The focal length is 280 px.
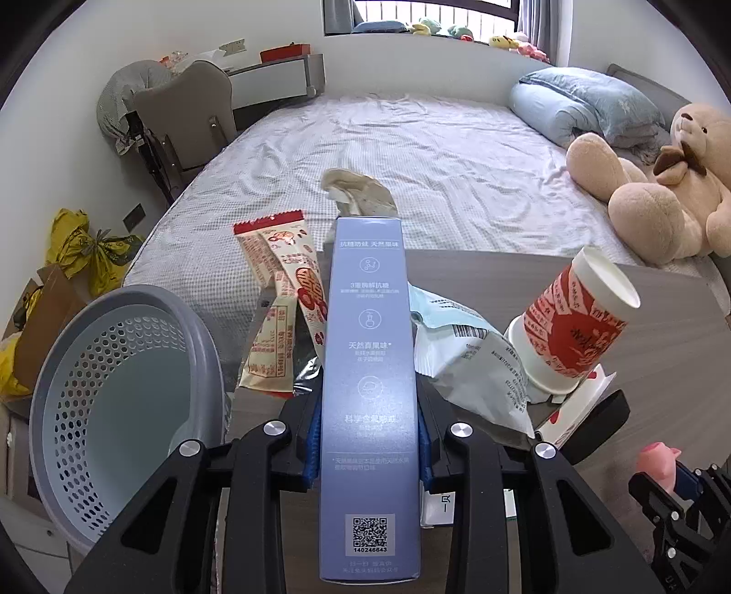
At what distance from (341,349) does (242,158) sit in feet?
2.58

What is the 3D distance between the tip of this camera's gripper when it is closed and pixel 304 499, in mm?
84

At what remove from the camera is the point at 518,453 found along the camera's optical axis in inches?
2.75

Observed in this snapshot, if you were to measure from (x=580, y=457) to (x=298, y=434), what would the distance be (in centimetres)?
16.6

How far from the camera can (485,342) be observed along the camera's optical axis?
0.11 m

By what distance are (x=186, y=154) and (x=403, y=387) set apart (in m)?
1.35

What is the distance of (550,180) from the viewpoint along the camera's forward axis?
58.0cm

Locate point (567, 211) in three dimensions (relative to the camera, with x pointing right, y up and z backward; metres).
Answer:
(0.448, 0.224, -0.483)

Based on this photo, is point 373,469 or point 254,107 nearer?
point 373,469

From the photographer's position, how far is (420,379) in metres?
0.10

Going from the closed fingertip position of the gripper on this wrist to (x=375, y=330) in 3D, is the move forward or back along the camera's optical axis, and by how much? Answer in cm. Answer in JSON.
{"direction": "back", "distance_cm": 3.0}

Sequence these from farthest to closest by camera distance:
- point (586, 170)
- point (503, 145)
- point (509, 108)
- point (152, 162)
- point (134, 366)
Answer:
point (509, 108)
point (152, 162)
point (503, 145)
point (586, 170)
point (134, 366)

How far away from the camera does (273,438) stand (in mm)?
72

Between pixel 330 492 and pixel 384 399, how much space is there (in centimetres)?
3.6

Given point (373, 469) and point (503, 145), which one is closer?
point (373, 469)

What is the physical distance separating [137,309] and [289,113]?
112.4 cm

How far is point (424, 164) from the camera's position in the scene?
573mm

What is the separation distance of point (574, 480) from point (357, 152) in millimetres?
727

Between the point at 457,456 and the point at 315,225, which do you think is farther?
the point at 315,225

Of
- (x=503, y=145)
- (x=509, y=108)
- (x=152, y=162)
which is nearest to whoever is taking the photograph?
(x=503, y=145)

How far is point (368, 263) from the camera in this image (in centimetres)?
11.6

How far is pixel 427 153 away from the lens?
2.034 feet

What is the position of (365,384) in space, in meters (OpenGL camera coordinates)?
(-0.001, -0.024, -0.091)

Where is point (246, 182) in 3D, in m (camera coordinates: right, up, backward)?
(-0.274, 0.293, -0.550)

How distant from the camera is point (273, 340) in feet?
0.41

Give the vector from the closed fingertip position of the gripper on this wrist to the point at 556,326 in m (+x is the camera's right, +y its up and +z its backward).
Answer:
(0.111, 0.026, -0.008)

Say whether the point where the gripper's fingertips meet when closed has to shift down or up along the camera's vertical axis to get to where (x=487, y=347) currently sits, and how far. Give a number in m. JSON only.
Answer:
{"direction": "up", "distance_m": 0.019}
